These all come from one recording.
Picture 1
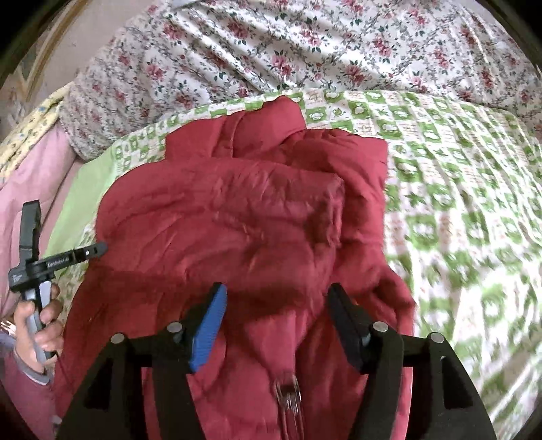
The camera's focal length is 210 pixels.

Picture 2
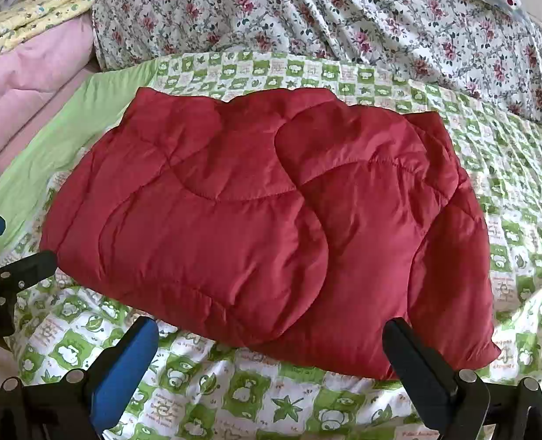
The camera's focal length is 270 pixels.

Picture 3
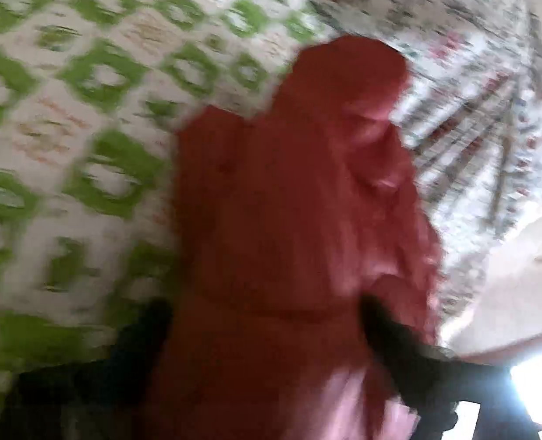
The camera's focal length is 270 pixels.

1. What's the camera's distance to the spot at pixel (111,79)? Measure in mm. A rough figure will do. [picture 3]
~107 millimeters
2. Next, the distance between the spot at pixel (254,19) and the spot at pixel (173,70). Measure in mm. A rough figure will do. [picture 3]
~118 millimeters
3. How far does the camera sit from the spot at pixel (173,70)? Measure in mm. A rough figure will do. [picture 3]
~143 millimeters
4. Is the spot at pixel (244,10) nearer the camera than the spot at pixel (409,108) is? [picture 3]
yes
